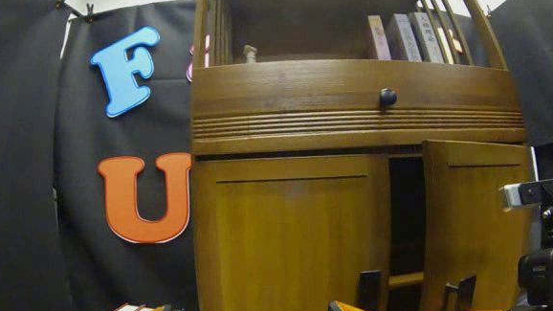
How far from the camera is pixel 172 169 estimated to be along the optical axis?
83.0 centimetres

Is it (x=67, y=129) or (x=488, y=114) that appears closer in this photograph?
(x=488, y=114)

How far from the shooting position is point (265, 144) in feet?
1.289

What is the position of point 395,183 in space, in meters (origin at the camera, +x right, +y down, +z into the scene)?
(0.165, 0.042, 0.400)

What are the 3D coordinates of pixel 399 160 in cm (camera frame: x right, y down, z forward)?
(17.1, 0.6, 40.2)

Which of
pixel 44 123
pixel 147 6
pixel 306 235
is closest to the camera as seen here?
pixel 306 235

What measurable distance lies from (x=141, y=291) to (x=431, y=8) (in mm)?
1286

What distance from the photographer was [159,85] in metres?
0.864

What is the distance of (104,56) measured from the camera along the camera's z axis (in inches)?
33.69

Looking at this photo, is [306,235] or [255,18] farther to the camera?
[255,18]

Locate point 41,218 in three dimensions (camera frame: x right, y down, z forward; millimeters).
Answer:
(-624, 181, 623)

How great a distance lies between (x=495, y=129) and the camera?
0.402m

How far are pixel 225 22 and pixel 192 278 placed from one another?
2.625 ft

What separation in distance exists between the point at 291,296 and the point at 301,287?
0.020m

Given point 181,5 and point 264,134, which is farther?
point 181,5

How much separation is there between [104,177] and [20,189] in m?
0.270

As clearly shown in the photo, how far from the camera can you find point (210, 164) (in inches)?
15.32

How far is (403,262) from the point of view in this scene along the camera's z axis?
39.2cm

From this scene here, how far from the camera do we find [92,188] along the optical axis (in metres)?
0.785

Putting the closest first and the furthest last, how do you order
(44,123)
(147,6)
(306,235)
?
1. (306,235)
2. (44,123)
3. (147,6)

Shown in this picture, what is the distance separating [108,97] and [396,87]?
823 millimetres

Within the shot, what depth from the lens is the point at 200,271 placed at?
375mm

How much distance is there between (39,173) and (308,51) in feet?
2.789
